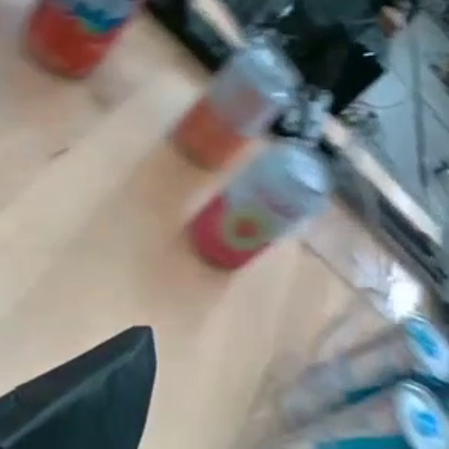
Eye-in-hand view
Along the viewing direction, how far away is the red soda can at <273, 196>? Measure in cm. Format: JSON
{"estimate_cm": 39}
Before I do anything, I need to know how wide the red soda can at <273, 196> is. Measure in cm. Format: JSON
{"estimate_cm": 6}
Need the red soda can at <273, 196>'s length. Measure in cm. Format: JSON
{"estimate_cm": 13}
